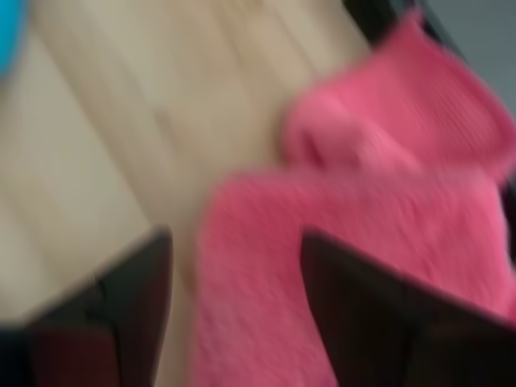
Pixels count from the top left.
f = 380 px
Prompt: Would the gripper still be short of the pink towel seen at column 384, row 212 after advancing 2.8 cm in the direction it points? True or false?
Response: False

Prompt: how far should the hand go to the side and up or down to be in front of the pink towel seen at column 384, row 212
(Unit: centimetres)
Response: Right: 4.8 cm, then up: 0.2 cm

